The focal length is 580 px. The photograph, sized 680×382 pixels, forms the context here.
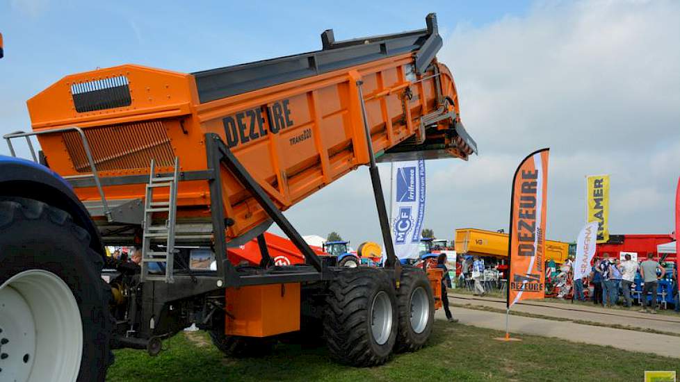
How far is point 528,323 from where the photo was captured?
1363 cm

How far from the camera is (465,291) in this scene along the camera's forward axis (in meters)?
27.6

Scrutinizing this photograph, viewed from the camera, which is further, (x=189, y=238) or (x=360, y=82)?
(x=360, y=82)

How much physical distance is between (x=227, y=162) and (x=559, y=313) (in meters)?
13.4

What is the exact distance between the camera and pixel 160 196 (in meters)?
5.94

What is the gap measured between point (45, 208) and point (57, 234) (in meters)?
0.18

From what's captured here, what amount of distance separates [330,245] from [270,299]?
33.4 m

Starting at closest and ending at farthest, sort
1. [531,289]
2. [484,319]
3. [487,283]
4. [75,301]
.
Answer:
[75,301] < [531,289] < [484,319] < [487,283]

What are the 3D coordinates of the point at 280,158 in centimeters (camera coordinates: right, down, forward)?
(-69, -37, 673)

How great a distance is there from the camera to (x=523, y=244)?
11062 mm

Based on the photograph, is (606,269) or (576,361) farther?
(606,269)

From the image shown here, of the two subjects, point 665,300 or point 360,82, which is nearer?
point 360,82

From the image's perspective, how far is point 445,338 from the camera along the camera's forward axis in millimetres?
10523

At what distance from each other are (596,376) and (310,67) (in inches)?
211

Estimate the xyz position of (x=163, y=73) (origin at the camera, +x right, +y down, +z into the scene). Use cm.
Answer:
(-164, -109, 541)

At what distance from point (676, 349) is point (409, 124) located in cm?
605

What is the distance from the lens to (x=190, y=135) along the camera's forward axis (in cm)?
551

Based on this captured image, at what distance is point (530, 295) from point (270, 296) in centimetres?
646

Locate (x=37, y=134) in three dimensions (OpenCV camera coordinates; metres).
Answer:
(-3.00, -0.56, 5.77)

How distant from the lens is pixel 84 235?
152 inches

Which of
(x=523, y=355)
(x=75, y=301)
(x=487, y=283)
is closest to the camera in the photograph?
(x=75, y=301)

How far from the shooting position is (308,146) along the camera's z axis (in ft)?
23.9

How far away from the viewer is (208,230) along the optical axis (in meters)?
5.91
